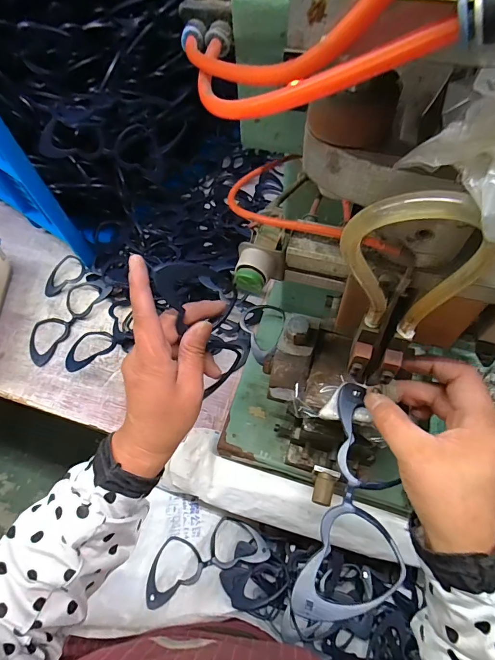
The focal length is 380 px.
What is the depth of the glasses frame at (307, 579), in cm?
25.4
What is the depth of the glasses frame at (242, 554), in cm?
46.3
